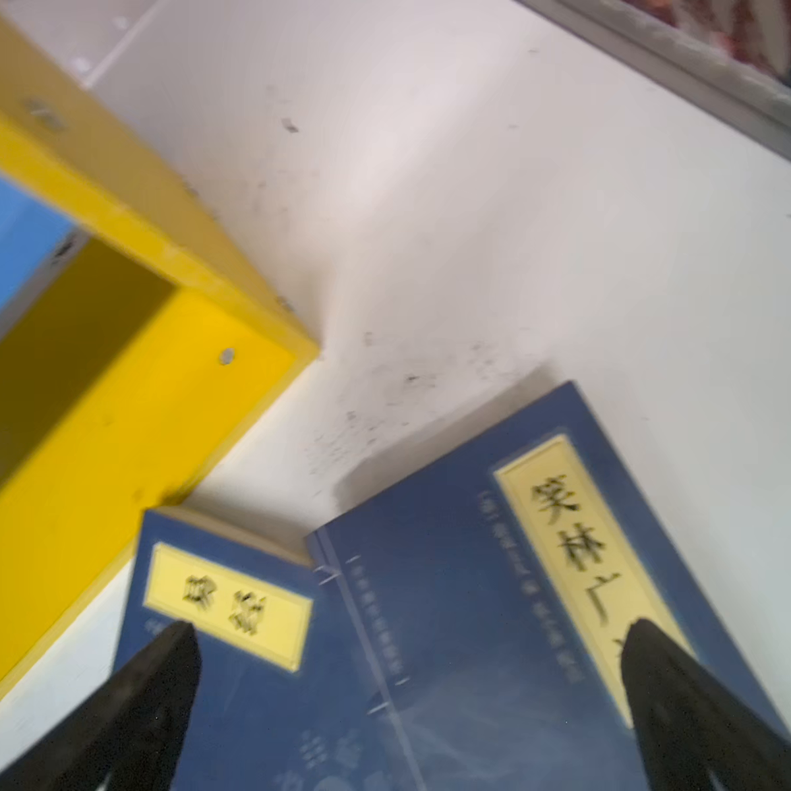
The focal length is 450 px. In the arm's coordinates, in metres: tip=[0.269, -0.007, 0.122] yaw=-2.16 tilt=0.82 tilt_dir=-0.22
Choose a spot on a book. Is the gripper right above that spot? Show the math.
Book: at (499, 567)
Where the gripper would land: (487, 592)
Error right in the picture: about 0.005 m
Error up in the picture: about 0.009 m
Picture right, in the arm's axes = (cos(yaw), sin(yaw)) = (cos(-2.16), sin(-2.16)) = (-0.556, -0.831)
Picture up, in the arm's axes = (-sin(yaw), cos(yaw)) = (0.831, -0.556)
Move = error right * picture right + error up * picture up = 0.005 * (-0.556, -0.831) + 0.009 * (0.831, -0.556) = (0.005, -0.009) m
Target = tip + move = (0.269, -0.007) + (0.005, -0.009) = (0.274, -0.016) m
Length of the move = sqrt(0.005^2 + (-0.009)^2) = 0.010 m
Lined up (within 0.02 m)? 0.010 < 0.02, so yes
